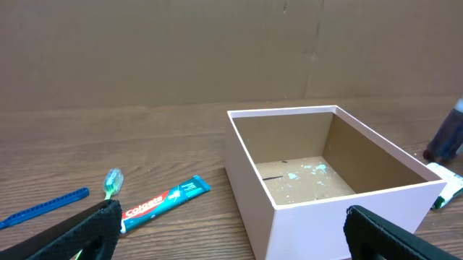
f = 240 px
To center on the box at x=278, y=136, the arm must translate right.
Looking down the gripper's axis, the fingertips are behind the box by 27.4 centimetres.
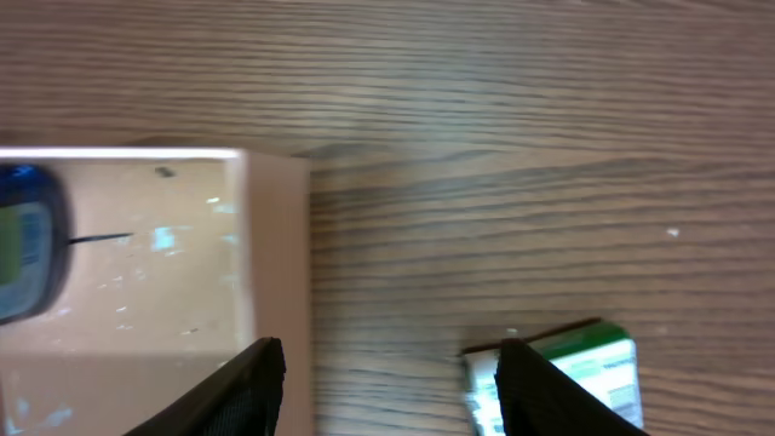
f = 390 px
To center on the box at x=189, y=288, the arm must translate left.
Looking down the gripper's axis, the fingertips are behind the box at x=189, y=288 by 11.7 centimetres.
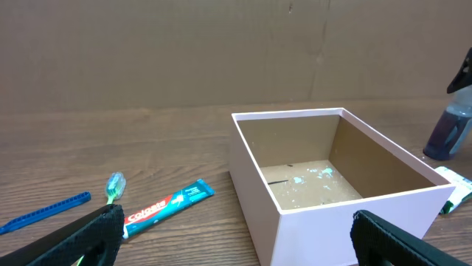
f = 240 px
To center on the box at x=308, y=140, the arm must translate right.
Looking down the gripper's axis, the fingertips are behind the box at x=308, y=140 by 28.2 centimetres.
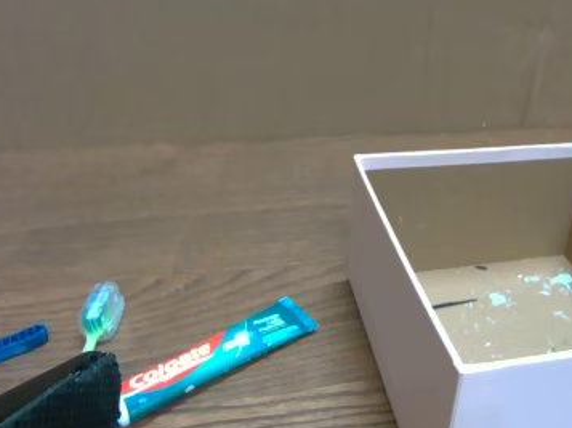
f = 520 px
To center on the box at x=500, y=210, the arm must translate right.
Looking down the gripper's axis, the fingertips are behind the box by 27.9 centimetres.
